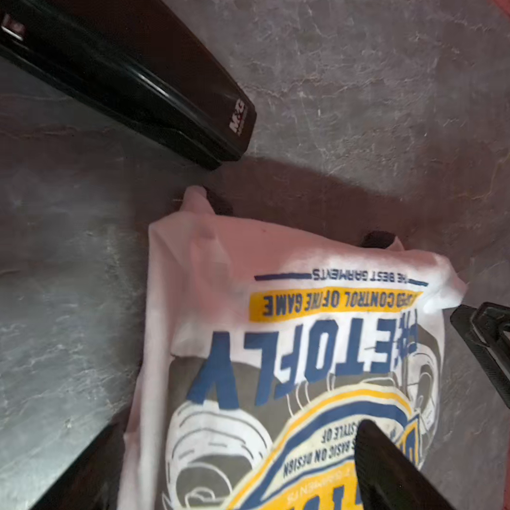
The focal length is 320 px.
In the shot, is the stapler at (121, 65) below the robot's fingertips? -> Nope
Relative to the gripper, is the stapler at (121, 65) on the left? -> Yep
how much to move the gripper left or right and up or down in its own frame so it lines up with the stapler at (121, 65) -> 0.038m left, 0.092m up
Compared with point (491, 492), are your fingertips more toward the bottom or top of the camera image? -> Top
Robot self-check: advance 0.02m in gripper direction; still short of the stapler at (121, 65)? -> Yep
